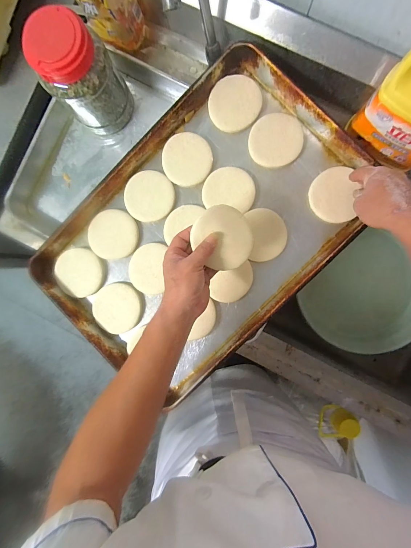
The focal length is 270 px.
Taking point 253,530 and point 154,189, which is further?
point 154,189

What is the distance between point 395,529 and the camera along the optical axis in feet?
0.69

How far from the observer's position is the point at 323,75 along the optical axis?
0.51 metres

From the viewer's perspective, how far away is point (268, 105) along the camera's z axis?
53.0 centimetres

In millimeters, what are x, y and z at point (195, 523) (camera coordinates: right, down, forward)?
(-9, 234, 251)

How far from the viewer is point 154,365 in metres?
0.35

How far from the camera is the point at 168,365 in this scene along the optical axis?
36.9 cm

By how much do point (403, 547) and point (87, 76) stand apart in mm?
698

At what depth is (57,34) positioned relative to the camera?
16.70 inches

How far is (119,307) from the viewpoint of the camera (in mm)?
538

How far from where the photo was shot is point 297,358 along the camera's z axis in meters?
0.59

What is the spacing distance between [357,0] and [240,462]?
2.370ft

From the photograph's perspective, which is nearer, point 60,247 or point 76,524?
point 76,524

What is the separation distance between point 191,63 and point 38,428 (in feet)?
6.23

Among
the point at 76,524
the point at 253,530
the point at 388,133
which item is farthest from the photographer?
the point at 388,133

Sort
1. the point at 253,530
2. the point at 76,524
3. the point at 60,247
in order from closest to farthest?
the point at 253,530 < the point at 76,524 < the point at 60,247

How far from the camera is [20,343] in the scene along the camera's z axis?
1.64 m

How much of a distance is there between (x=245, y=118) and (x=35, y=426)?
189.1 centimetres

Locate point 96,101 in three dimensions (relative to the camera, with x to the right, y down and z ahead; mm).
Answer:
(-204, -323, 498)

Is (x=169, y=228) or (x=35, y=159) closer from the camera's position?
(x=169, y=228)

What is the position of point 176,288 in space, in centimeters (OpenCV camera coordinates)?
(-4.1, 2.0, 37.0)

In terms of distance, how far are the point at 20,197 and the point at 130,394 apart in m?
0.53

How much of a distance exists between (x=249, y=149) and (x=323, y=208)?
0.18 m
